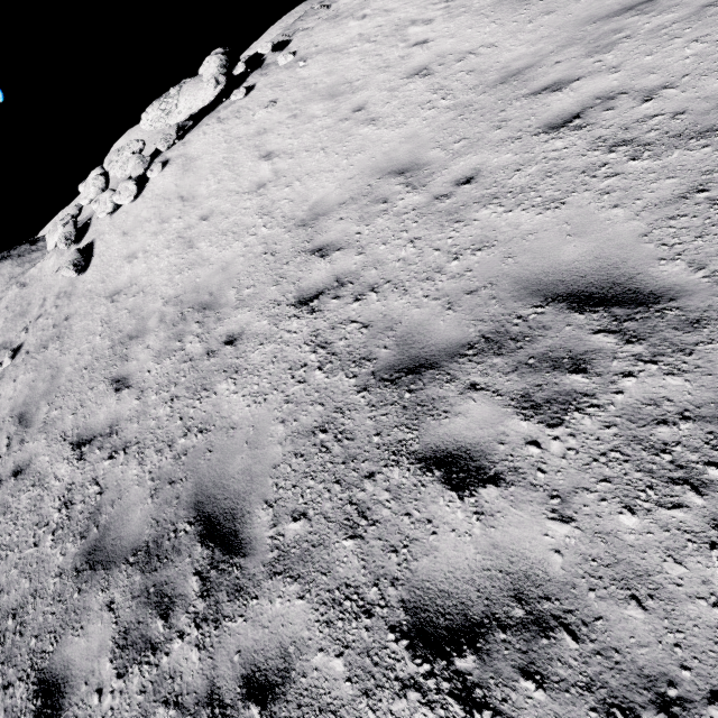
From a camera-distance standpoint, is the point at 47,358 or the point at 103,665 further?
the point at 47,358

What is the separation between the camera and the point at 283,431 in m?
3.95

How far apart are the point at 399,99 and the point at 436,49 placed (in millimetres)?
1472

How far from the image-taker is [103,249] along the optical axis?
31.7ft

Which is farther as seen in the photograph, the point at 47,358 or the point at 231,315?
the point at 47,358

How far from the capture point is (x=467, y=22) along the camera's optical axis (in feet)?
24.6

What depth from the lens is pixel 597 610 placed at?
6.37 ft

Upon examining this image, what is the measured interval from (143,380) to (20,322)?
6682 mm

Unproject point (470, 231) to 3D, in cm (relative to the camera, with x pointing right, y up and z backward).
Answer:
(138, 158, -445)

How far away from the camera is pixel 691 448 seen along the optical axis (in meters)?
2.17

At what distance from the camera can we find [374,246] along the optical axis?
205 inches

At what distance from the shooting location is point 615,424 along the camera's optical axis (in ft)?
8.04

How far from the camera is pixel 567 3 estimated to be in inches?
254

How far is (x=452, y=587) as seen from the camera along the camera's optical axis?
7.61 feet

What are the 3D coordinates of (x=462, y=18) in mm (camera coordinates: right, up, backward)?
(2211, 7254, -7648)

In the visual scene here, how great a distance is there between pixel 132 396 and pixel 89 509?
1736 mm

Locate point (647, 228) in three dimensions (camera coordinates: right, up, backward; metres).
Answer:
(2.63, 1.19, -3.27)

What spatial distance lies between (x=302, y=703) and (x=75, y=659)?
8.34ft

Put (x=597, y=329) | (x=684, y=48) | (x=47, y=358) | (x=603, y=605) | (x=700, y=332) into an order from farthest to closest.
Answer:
(x=47, y=358) > (x=684, y=48) > (x=597, y=329) > (x=700, y=332) > (x=603, y=605)

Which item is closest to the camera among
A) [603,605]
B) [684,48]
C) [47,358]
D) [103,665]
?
[603,605]

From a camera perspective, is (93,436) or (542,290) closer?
(542,290)

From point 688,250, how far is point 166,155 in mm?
12445

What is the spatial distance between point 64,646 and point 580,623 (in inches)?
179
